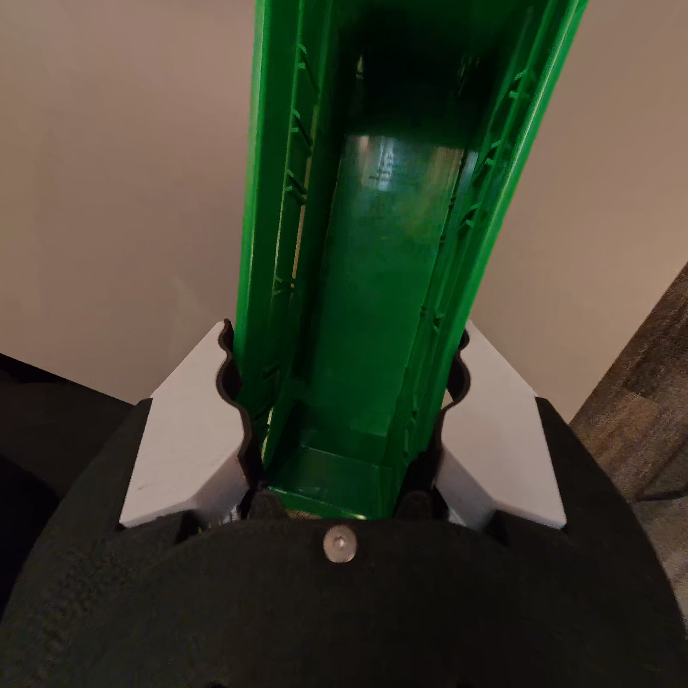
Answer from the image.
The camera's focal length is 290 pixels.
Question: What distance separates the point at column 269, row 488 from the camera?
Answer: 7 inches

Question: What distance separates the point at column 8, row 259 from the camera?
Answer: 12 inches

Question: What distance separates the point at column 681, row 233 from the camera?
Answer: 10 inches

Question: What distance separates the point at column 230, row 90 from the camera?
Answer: 10 inches

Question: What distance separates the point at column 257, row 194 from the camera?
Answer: 4 inches

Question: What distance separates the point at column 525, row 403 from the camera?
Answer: 3 inches

